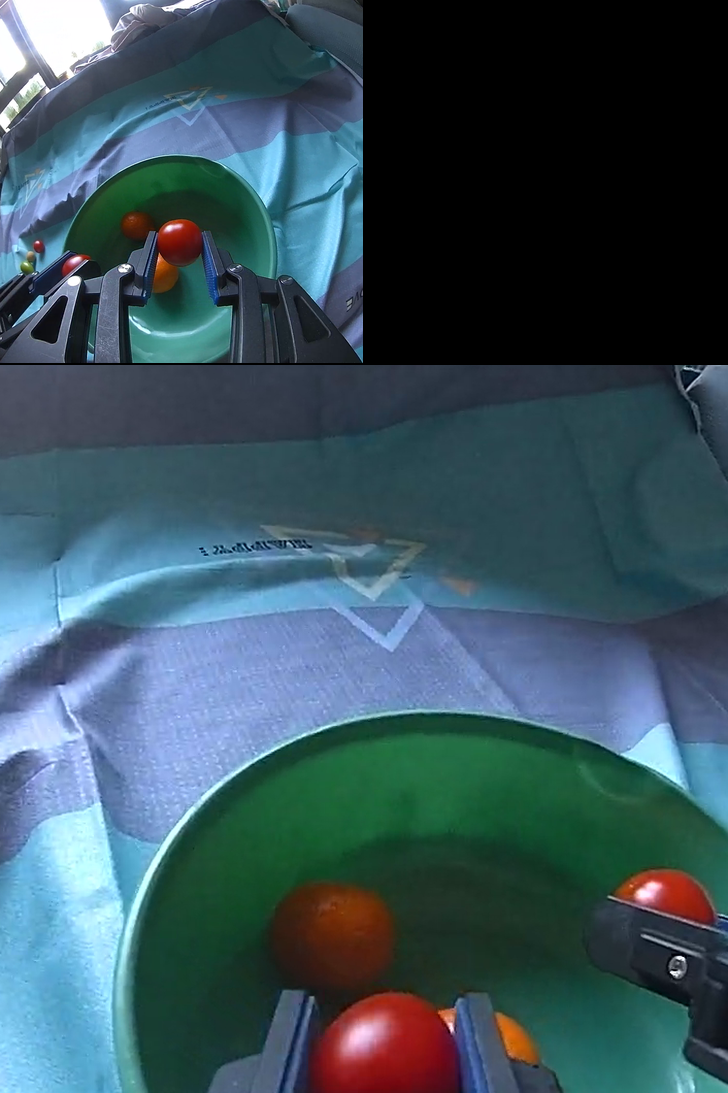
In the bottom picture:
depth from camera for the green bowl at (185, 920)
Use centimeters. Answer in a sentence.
Measured from the camera, the green bowl at (185, 920) is 15.8 cm away.

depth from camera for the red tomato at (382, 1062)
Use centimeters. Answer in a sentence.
Along the camera's viewing axis, the red tomato at (382, 1062) is 9.4 cm out.

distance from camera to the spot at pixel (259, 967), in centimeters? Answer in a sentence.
The spot at pixel (259, 967) lies at roughly 19.1 cm from the camera.

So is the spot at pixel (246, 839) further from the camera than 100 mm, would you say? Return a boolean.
True

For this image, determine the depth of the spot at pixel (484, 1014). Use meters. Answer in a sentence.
The distance between the lens and the spot at pixel (484, 1014) is 0.100 m.

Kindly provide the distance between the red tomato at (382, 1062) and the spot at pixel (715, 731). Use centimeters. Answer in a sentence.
Going straight from the red tomato at (382, 1062) to the spot at pixel (715, 731) covers 42.6 cm.

